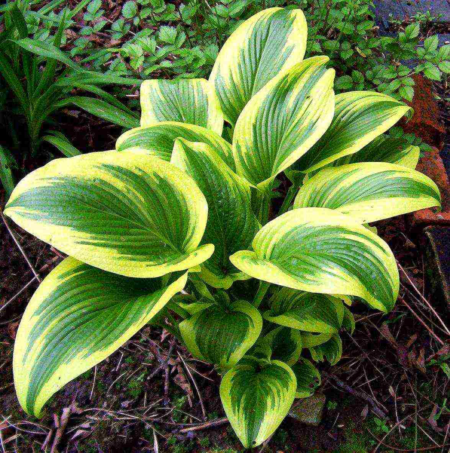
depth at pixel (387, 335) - 36.3 in.
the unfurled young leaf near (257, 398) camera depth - 28.5 in.
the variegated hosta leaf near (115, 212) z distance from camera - 24.5 in.
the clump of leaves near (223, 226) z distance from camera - 28.1 in.
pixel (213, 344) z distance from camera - 27.5 in.
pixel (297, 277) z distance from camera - 22.9 in.
